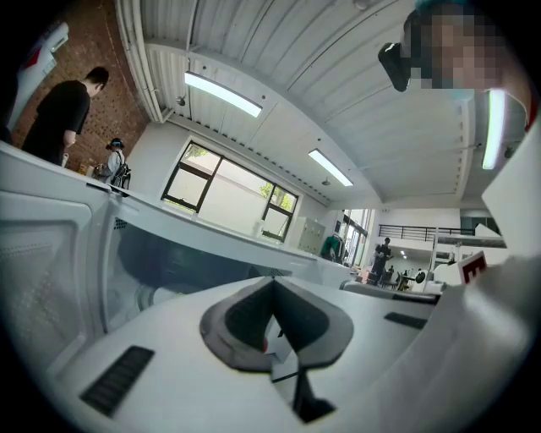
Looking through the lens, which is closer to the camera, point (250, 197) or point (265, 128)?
point (265, 128)

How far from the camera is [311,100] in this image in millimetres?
1263

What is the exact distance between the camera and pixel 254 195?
3.154m

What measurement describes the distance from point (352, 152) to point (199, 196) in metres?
3.148

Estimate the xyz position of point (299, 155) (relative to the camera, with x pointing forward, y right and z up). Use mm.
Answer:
(2469, 578, 1237)

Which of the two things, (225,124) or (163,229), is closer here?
(163,229)

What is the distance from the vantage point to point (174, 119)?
191.7 centimetres

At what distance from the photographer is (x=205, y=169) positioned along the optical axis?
2584 mm

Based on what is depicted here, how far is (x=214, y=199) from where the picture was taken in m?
2.694

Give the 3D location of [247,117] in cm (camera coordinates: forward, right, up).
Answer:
(184.2, -41.7, 164.8)

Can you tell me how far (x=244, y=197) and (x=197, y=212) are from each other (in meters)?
1.145

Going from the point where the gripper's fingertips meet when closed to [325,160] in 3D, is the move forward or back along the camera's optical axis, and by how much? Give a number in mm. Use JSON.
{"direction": "forward", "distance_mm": 1704}

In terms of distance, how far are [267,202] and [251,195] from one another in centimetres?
45.9

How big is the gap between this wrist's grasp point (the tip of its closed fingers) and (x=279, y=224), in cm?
338.4

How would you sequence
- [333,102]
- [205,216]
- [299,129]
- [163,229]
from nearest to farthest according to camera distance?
[163,229] → [333,102] → [299,129] → [205,216]

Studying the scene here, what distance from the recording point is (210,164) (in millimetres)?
2638

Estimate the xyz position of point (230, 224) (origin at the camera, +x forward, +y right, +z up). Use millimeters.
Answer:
(2878, -965, -230)

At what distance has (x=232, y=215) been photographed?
2905 millimetres

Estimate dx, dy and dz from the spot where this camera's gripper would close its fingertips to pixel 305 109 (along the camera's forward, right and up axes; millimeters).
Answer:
(1248, 434, 1432)

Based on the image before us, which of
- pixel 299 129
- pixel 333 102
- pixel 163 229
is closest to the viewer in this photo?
pixel 163 229

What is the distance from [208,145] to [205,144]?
6.5cm

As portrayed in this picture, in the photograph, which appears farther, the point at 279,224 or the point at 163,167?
the point at 279,224

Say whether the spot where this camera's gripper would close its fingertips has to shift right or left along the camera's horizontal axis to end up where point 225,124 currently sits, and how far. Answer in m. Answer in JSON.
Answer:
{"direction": "left", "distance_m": 0.917}

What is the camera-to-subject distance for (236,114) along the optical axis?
5.938ft

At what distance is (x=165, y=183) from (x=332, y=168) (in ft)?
10.308

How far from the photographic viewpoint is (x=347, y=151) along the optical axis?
183.6 cm

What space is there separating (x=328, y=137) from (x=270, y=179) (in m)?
1.910
